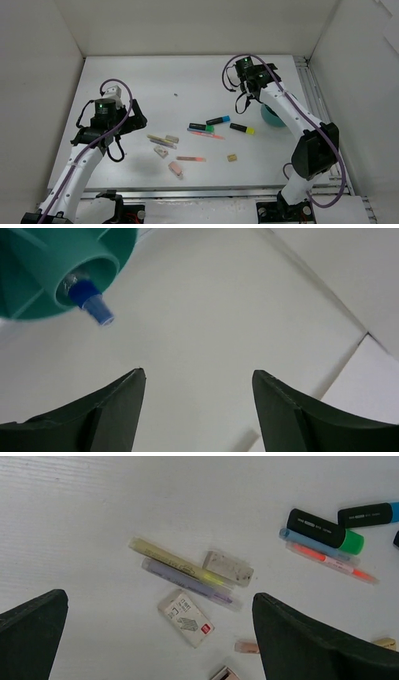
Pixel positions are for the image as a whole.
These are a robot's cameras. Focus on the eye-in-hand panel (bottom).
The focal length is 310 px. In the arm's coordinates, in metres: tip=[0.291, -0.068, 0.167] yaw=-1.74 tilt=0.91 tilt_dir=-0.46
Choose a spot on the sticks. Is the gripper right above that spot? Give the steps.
Sticks: at (172, 560)
Spot straight below the gripper: (108, 576)
Error right in the image ≈ 0.061 m
Error up in the image ≈ 0.016 m
Image right, in the arm's axes = (cos(yaw), sin(yaw)) = (cos(-1.74), sin(-1.74)) = (-0.168, -0.986)
Image up, in the arm's axes = (-sin(yaw), cos(yaw)) = (0.986, -0.168)
Move = error right × image right + error up × image up = 0.061 × (-0.168, -0.986) + 0.016 × (0.986, -0.168) = (0.006, -0.063) m
Target = tip + move = (0.291, -0.068) + (0.006, -0.063) = (0.297, -0.131) m
Length of the move = √(0.006² + (-0.063)²) = 0.063 m
Lined up (within 0.02 m)? 0.063 ≥ 0.02, so no
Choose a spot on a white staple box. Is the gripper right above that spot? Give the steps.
White staple box: at (188, 618)
Spot straight below the gripper: (108, 576)
Error right in the image ≈ 0.076 m
Error up in the image ≈ -0.043 m
Image right, in the arm's axes = (cos(yaw), sin(yaw)) = (cos(-1.74), sin(-1.74)) = (-0.168, -0.986)
Image up, in the arm's axes = (-sin(yaw), cos(yaw)) = (0.986, -0.168)
Move = error right × image right + error up × image up = 0.076 × (-0.168, -0.986) + (-0.043) × (0.986, -0.168) = (-0.055, -0.068) m
Target = tip + move = (0.291, -0.068) + (-0.055, -0.068) = (0.236, -0.136) m
Length of the move = √((-0.055)² + (-0.068)²) = 0.087 m
Lined up (within 0.02 m)? 0.087 ≥ 0.02, so no
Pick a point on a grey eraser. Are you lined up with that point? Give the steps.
Grey eraser: at (228, 568)
Spot straight below the gripper: (108, 576)
Error right in the image ≈ 0.122 m
Error up in the image ≈ 0.007 m
Image right, in the arm's axes = (cos(yaw), sin(yaw)) = (cos(-1.74), sin(-1.74)) = (-0.168, -0.986)
Image up, in the arm's axes = (-sin(yaw), cos(yaw)) = (0.986, -0.168)
Move = error right × image right + error up × image up = 0.122 × (-0.168, -0.986) + 0.007 × (0.986, -0.168) = (-0.014, -0.121) m
Target = tip + move = (0.291, -0.068) + (-0.014, -0.121) = (0.277, -0.189) m
Length of the move = √((-0.014)² + (-0.121)²) = 0.122 m
Lined up (within 0.02 m)? 0.122 ≥ 0.02, so no
